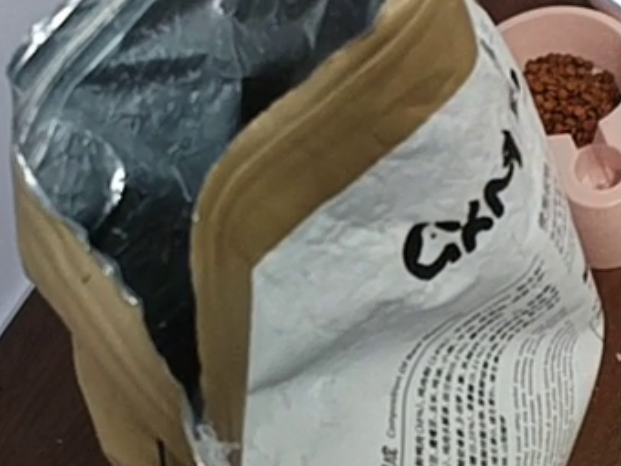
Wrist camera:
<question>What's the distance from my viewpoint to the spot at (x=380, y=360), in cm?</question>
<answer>14.6</answer>
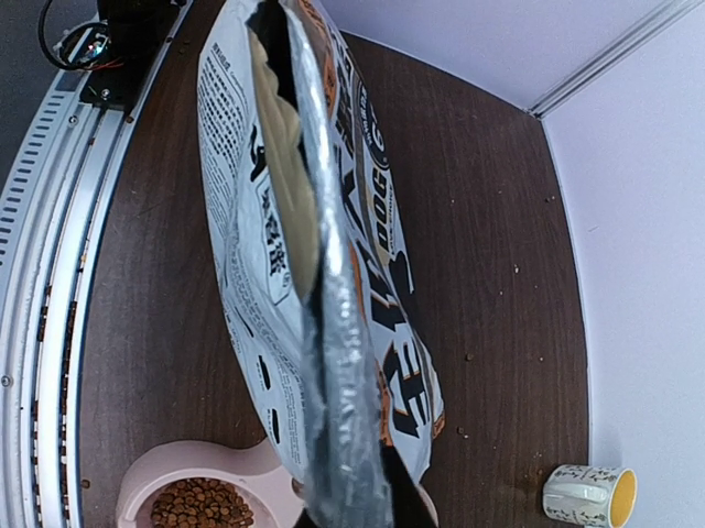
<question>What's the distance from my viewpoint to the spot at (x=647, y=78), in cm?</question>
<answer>49.1</answer>
